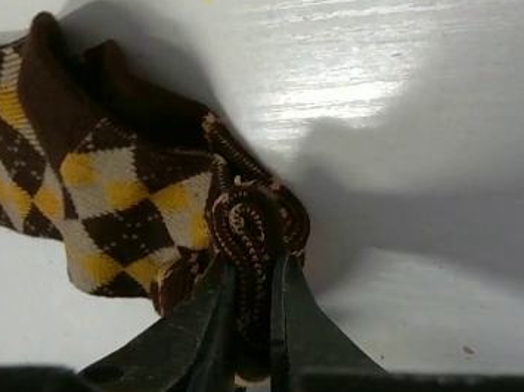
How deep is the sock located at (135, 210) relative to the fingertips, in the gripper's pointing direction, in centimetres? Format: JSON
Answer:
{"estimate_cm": 2.7}
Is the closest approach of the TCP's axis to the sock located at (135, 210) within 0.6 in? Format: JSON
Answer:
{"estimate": false}
